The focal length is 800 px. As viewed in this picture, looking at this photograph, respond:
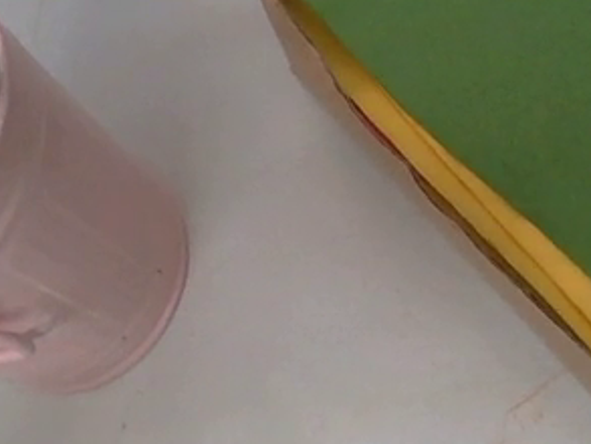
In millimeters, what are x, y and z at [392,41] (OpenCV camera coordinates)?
(28, -51, 233)

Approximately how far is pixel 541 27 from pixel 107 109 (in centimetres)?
16.7

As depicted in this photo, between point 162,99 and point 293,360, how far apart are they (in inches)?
4.55

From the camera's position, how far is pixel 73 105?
22.5 cm

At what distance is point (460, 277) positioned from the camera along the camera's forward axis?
257 millimetres

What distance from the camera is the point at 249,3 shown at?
0.315 meters

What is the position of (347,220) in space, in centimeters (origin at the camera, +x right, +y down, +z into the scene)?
(1.8, 0.0, 27.4)

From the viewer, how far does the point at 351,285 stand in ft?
0.869

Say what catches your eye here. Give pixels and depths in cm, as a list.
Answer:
- pink utensil pot (33, 249): 20.0 cm

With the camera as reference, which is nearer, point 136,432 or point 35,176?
point 35,176

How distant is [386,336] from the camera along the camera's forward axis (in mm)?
256

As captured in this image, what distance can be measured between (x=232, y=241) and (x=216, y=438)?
0.069 metres

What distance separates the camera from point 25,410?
0.910 feet

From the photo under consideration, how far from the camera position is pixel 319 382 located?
0.256m

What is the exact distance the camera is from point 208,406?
0.262 metres

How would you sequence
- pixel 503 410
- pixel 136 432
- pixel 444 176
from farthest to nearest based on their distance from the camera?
pixel 136 432 > pixel 503 410 > pixel 444 176

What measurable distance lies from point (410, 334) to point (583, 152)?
0.080m

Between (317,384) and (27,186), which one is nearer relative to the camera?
(27,186)
